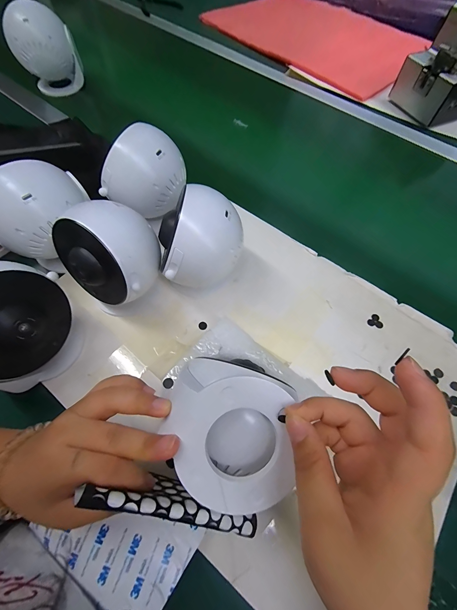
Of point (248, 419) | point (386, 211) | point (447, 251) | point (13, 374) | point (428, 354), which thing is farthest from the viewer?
point (386, 211)

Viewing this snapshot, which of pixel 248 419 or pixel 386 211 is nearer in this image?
pixel 248 419

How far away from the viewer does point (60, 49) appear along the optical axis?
48.4cm

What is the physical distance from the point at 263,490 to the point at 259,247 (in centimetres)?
27.5

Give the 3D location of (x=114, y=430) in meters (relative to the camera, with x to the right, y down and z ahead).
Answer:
(-0.073, 0.080, 0.171)

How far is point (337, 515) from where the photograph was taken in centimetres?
12.6

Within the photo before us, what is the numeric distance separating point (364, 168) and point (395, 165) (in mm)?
108

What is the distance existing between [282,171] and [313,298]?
3.602 ft

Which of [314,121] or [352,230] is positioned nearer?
[314,121]

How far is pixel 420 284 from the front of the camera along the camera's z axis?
42.40 inches

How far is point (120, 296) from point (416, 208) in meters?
1.210

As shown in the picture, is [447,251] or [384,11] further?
[447,251]

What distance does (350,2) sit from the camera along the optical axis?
29.95 inches

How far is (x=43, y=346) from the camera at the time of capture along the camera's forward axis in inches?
10.30

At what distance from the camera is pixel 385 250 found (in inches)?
45.25

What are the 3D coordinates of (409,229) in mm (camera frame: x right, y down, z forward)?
(741, -312, 1075)

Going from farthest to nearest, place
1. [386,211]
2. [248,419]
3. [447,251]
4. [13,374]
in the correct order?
[386,211], [447,251], [13,374], [248,419]

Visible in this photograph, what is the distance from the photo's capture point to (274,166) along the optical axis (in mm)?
1253

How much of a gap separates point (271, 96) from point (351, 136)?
1.245 ft

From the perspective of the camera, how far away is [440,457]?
0.358ft

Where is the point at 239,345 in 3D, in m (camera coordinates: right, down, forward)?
(0.011, 0.043, 0.280)

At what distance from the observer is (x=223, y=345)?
0.918 feet

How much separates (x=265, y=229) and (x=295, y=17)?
859 mm
